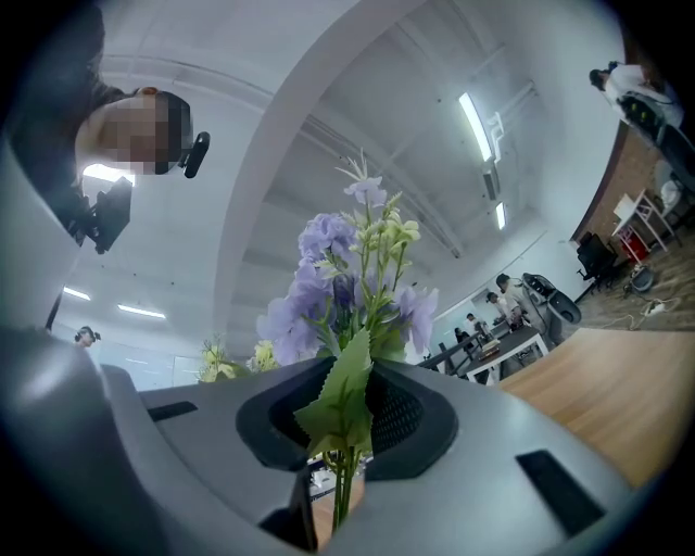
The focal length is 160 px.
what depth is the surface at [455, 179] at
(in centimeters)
Estimated at 270.6 centimeters.
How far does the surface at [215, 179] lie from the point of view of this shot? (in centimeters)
Looks like 166.2 centimeters.
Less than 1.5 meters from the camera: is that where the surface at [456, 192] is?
no
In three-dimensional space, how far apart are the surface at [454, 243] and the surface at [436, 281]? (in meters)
1.870 meters
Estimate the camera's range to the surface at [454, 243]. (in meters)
The surface at [454, 243] sits about 4.292 meters away.
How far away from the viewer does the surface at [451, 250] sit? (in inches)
The depth is 184.0 inches.
